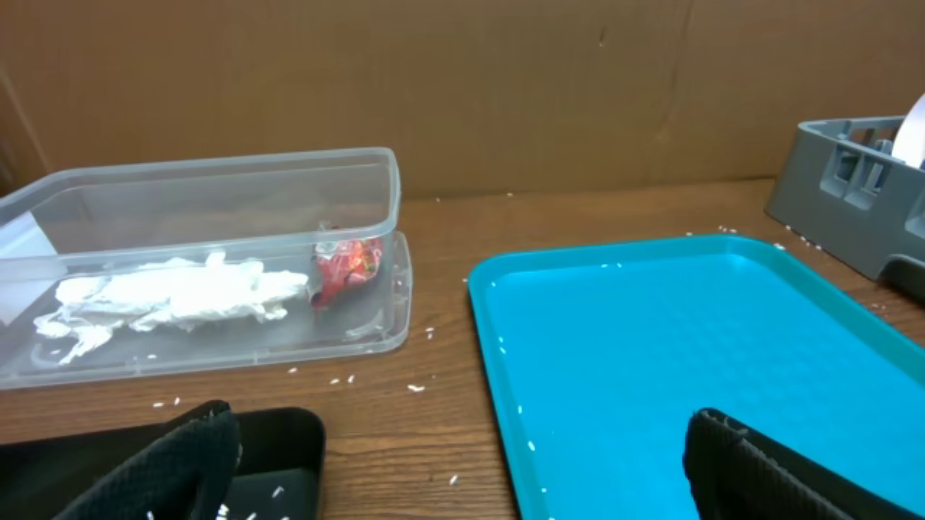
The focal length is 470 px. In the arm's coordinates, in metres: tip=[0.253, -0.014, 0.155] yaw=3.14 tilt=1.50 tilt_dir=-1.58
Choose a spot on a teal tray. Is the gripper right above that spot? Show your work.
Teal tray: at (640, 332)
Where the gripper would land: below the picture
Gap right in the picture ≈ 0.139 m
Gap up in the picture ≈ 0.227 m
Picture right, in the arm's axes = (cos(yaw), sin(yaw)) = (cos(3.14), sin(3.14)) = (-1.000, 0.002)
Picture up, in the arm's axes = (-sin(yaw), cos(yaw)) = (-0.002, -1.000)
Move = gap right × picture right + gap up × picture up = 0.139 × (-1.000, 0.002) + 0.227 × (-0.002, -1.000) = (-0.139, -0.227) m
Target = tip + move = (0.253, -0.014) + (-0.139, -0.227) = (0.114, -0.241) m
Length of the move = √((-0.139)² + (-0.227)²) = 0.266 m
Lined up (within 0.02 m)? 0.266 ≥ 0.02, so no
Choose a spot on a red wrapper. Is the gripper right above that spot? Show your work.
Red wrapper: at (349, 259)
Where the gripper would land: below the picture
Gap right in the picture ≈ -0.079 m
Gap up in the picture ≈ 0.215 m
Picture right, in the arm's axes = (cos(yaw), sin(yaw)) = (cos(3.14), sin(3.14)) = (-1.000, 0.002)
Picture up, in the arm's axes = (-sin(yaw), cos(yaw)) = (-0.002, -1.000)
Move = gap right × picture right + gap up × picture up = -0.079 × (-1.000, 0.002) + 0.215 × (-0.002, -1.000) = (0.079, -0.215) m
Target = tip + move = (0.253, -0.014) + (0.079, -0.215) = (0.332, -0.229) m
Length of the move = √(0.079² + (-0.215)²) = 0.229 m
Lined up (within 0.02 m)? 0.229 ≥ 0.02, so no
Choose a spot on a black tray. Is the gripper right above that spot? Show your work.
Black tray: at (284, 438)
Where the gripper would land: below the picture
Gap right in the picture ≈ -0.101 m
Gap up in the picture ≈ 0.111 m
Picture right, in the arm's axes = (cos(yaw), sin(yaw)) = (cos(3.14), sin(3.14)) = (-1.000, 0.002)
Picture up, in the arm's axes = (-sin(yaw), cos(yaw)) = (-0.002, -1.000)
Move = gap right × picture right + gap up × picture up = -0.101 × (-1.000, 0.002) + 0.111 × (-0.002, -1.000) = (0.101, -0.111) m
Target = tip + move = (0.253, -0.014) + (0.101, -0.111) = (0.354, -0.125) m
Length of the move = √(0.101² + (-0.111)²) = 0.150 m
Lined up (within 0.02 m)? 0.150 ≥ 0.02, so no
